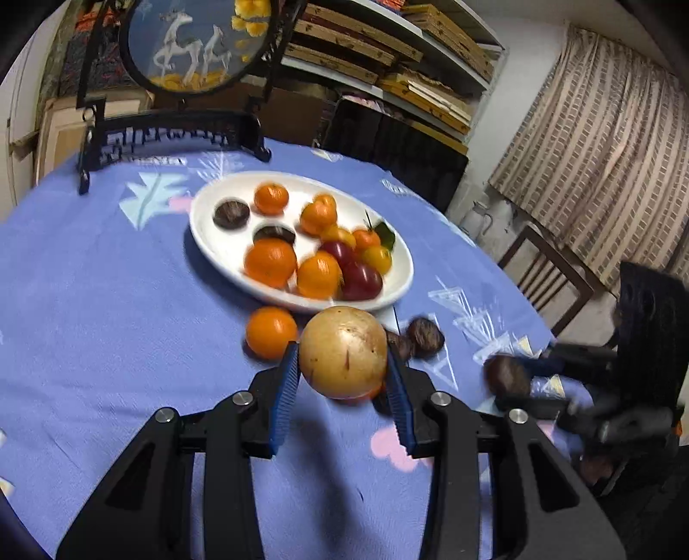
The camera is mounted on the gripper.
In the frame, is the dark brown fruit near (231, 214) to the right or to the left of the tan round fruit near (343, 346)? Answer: left
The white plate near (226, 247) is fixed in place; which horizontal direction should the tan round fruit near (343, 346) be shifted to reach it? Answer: left
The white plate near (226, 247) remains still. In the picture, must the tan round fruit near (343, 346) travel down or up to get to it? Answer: up
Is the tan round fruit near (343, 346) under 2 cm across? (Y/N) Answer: N
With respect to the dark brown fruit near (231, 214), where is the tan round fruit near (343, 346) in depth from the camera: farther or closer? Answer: closer
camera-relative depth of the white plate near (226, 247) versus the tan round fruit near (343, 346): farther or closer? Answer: farther
